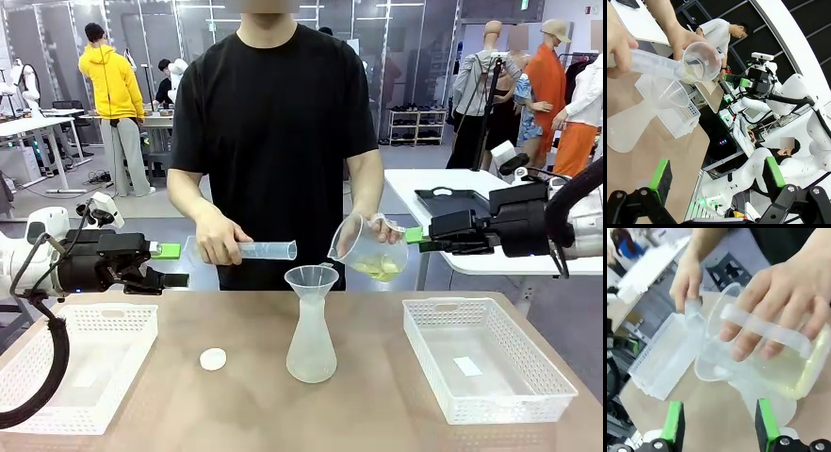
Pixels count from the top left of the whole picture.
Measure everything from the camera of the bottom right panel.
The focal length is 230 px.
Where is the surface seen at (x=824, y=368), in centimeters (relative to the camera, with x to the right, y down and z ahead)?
(23.2, 6.0, 46.2)

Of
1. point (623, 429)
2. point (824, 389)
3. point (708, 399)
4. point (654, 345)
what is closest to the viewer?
point (824, 389)

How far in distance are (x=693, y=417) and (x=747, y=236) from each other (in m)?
3.44

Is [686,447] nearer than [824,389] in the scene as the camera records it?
No

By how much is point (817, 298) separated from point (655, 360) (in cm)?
73.3

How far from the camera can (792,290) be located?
8.69 inches

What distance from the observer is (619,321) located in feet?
5.12

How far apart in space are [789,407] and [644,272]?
194.0 centimetres

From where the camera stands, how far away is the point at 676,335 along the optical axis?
884mm

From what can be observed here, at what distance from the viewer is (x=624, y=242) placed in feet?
12.29

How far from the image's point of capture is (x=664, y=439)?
0.10 metres

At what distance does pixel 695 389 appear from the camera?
659 millimetres

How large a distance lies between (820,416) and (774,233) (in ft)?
1.35

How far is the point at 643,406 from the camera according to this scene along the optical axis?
0.76m

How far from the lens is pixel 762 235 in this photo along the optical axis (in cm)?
51.5

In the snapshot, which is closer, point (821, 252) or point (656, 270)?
point (821, 252)

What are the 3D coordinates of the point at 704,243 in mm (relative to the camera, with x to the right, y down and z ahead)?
(-35, -249, 554)

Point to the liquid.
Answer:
(791, 376)
